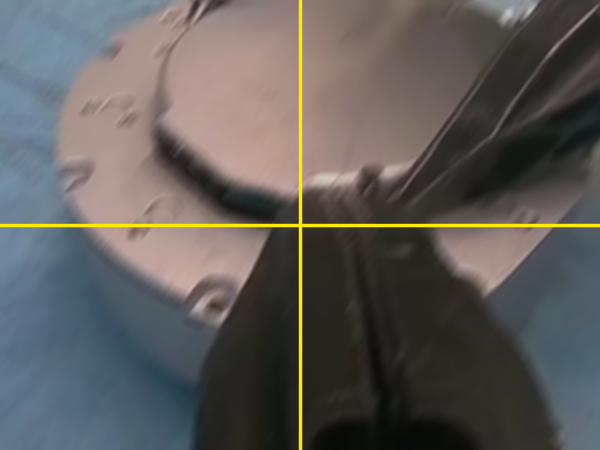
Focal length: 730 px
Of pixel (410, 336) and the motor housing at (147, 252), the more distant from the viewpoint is the motor housing at (147, 252).
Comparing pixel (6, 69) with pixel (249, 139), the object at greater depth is pixel (6, 69).
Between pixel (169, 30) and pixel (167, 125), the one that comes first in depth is pixel (167, 125).
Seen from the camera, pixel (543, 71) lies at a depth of 10 centimeters.
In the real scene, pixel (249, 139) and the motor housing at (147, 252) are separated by 2 centimeters, point to point.
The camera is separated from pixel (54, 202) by 16 centimeters.
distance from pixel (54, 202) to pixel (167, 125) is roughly 6 centimeters
